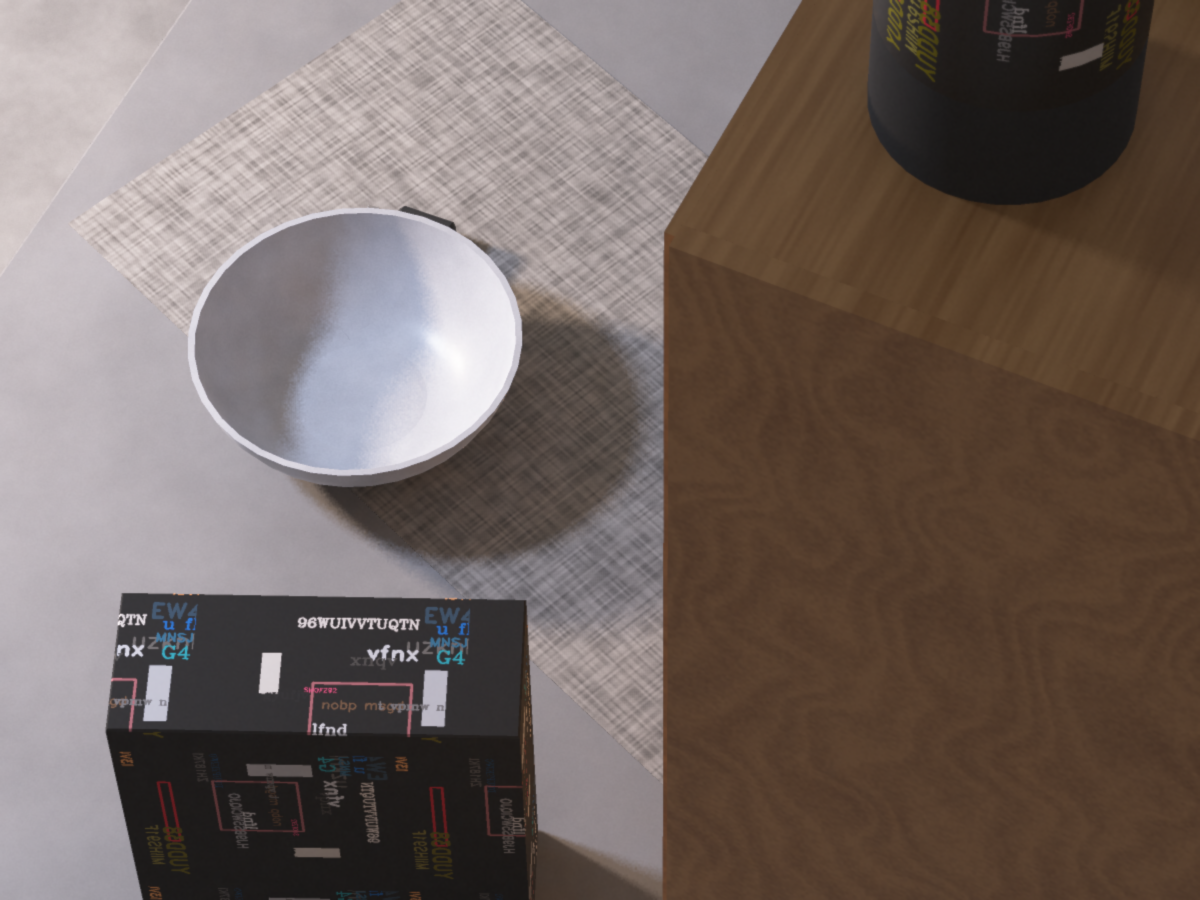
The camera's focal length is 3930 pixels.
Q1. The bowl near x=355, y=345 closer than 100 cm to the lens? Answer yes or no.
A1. no

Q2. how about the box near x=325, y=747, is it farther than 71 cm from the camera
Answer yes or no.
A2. yes

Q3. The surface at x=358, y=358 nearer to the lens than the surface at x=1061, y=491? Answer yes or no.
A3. no

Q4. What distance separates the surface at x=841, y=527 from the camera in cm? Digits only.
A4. 115

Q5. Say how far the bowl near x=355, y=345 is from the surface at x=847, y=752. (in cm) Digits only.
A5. 62

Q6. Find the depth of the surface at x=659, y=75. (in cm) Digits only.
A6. 191

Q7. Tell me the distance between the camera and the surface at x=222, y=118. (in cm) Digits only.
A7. 190

